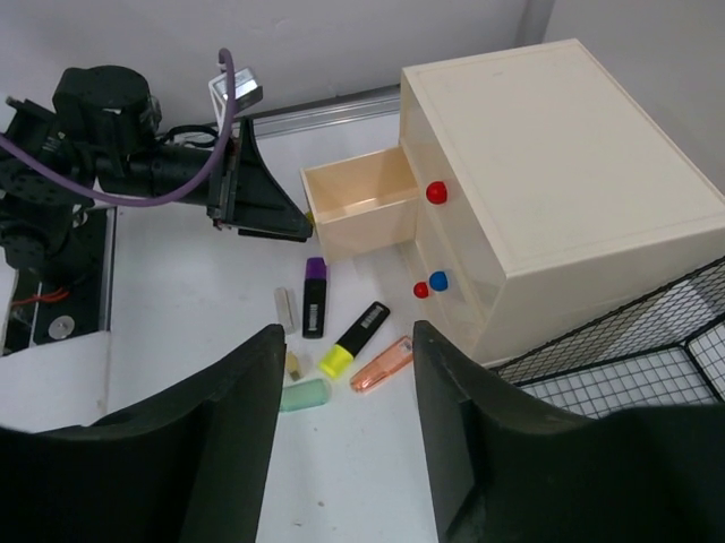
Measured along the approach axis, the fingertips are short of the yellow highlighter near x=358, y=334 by 0.191 m.
